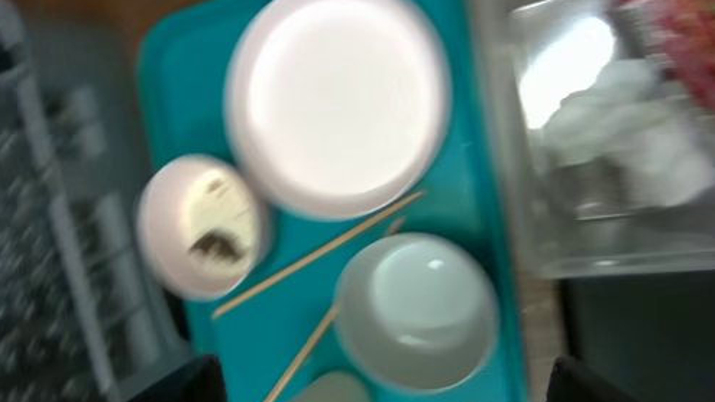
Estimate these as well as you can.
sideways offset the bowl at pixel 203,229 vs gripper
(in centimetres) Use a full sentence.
The lateral shift required before the jaws line up with the bowl at pixel 203,229 is 16.6 cm left.
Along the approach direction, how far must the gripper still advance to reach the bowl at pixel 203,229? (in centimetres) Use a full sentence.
For the fingertips to be even with the bowl at pixel 203,229, the arm must advance 30.6 cm.
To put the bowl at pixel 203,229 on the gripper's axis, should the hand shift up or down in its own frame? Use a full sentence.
In the end effector's frame, the vertical direction toward the bowl at pixel 203,229 is down.
